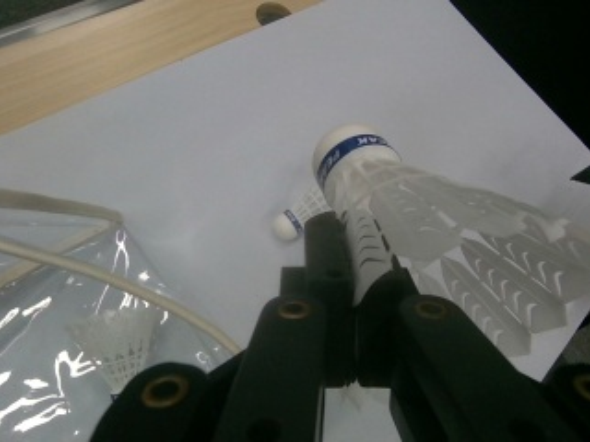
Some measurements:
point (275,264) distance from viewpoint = 377 mm
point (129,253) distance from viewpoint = 345 mm
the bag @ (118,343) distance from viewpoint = 321 mm
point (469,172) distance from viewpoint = 477 mm
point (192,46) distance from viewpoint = 455 mm
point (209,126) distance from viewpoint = 404 mm
